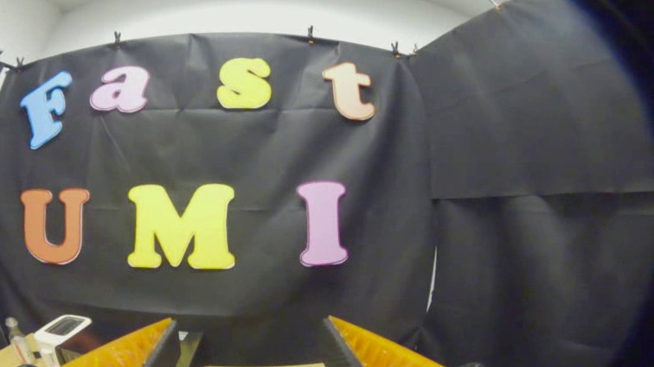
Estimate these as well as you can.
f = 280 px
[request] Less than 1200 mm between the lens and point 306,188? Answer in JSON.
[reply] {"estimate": true}
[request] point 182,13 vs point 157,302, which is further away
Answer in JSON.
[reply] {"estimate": "point 182,13"}
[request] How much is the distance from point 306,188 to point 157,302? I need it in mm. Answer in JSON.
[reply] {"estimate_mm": 639}
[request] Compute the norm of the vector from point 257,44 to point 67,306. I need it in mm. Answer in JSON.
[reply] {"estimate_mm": 1349}
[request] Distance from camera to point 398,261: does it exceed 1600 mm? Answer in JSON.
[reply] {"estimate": false}
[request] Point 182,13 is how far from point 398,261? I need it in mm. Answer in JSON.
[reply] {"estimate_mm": 1460}
